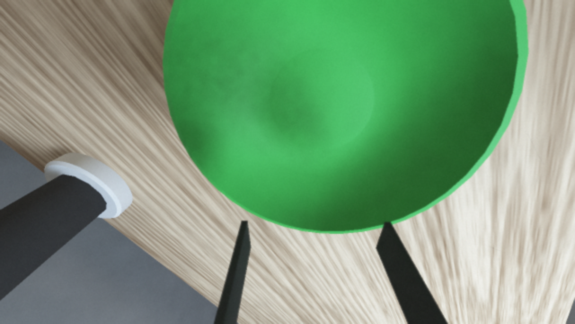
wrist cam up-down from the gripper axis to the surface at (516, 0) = up: 10.5 cm
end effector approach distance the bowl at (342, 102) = 6.5 cm
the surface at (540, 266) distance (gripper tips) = 25.6 cm
